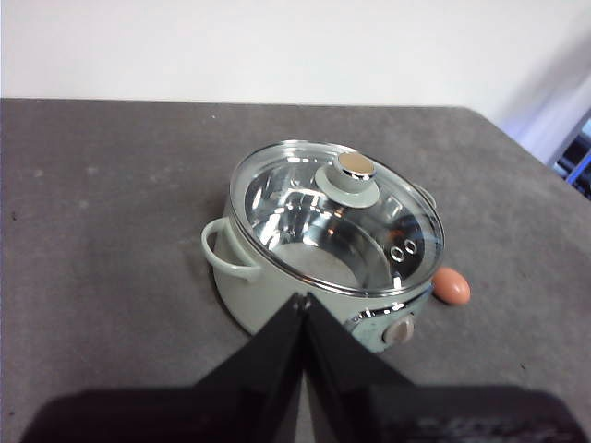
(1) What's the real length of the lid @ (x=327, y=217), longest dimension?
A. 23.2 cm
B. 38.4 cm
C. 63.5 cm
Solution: A
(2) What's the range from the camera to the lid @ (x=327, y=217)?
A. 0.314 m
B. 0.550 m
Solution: B
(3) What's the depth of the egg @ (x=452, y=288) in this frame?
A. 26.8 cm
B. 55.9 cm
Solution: B
